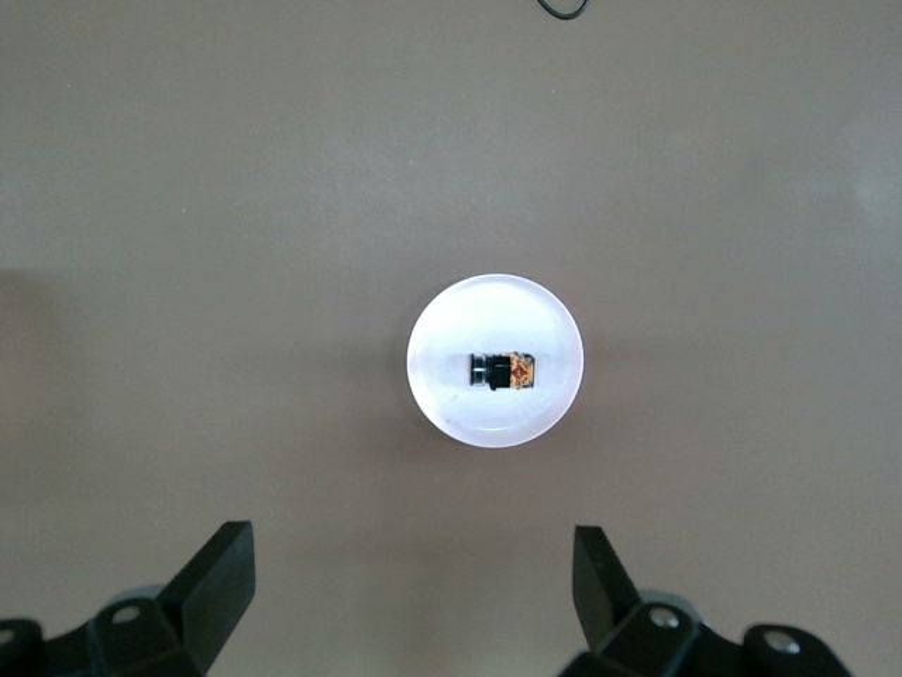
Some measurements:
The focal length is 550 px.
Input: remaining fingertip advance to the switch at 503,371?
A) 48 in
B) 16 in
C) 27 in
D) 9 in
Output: B)
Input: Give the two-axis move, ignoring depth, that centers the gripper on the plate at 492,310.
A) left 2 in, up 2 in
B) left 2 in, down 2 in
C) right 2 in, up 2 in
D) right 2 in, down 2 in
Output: C)
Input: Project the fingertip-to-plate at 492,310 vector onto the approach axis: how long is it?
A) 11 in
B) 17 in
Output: B)
